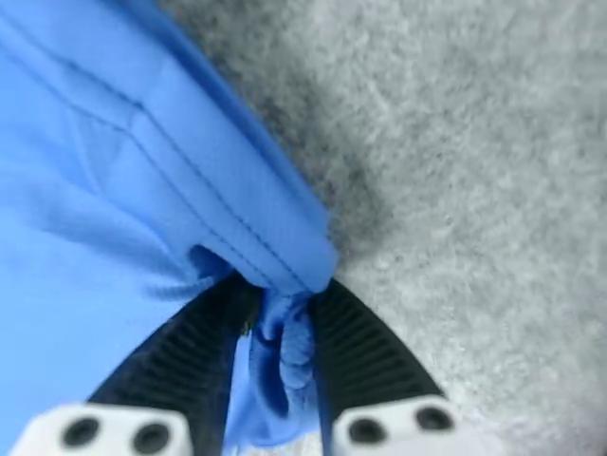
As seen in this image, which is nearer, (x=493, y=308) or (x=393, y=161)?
(x=393, y=161)

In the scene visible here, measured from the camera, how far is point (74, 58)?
0.085 m

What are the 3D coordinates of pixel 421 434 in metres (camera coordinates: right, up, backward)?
(0.021, -0.036, -0.073)

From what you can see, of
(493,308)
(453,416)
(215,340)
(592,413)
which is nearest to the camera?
(453,416)

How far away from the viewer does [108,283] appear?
121 millimetres

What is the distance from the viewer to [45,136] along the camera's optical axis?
9.6 cm

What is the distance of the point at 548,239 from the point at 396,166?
0.046 metres

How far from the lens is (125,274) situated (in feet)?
0.389

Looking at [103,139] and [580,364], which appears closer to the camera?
[103,139]

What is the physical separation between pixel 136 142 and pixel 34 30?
27mm

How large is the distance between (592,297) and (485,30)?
0.274 ft

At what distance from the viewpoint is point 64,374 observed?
144 mm

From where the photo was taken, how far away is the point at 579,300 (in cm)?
12.3

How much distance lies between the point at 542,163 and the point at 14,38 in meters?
0.116

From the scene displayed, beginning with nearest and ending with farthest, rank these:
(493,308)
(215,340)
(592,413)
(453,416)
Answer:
(453,416) → (215,340) → (493,308) → (592,413)

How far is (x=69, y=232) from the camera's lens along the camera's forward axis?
4.38 inches

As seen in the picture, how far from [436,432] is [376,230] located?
51 millimetres

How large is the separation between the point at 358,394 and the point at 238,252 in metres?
0.043

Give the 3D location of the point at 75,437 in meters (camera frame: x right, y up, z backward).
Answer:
(-0.038, -0.036, -0.073)

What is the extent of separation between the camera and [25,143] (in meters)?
0.098

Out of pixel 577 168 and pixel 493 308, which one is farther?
pixel 493 308

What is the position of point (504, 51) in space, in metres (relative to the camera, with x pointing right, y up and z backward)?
(0.042, 0.035, -0.089)

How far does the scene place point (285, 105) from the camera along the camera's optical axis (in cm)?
9.6
